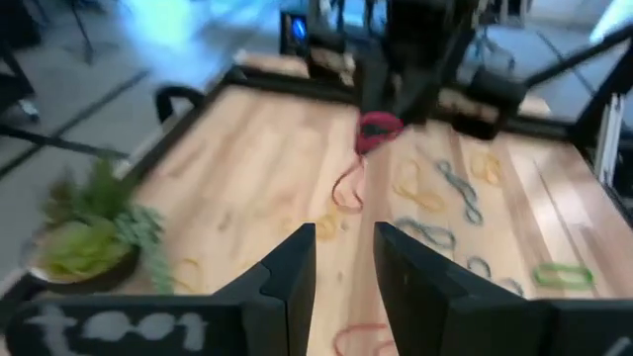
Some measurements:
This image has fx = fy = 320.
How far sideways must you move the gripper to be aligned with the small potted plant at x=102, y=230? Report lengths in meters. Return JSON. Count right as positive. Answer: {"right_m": -0.221}
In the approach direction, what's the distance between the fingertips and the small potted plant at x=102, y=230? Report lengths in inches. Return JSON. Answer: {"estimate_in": 6.9}
